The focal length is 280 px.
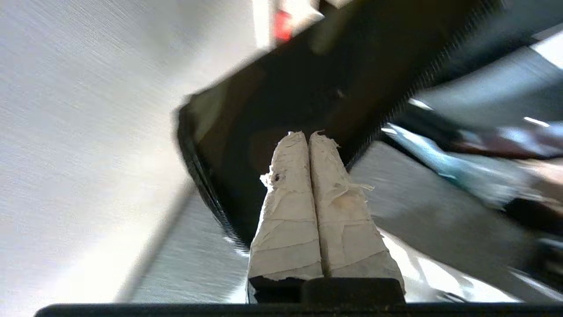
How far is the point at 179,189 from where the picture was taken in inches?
24.85

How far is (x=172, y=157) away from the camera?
1.654 ft
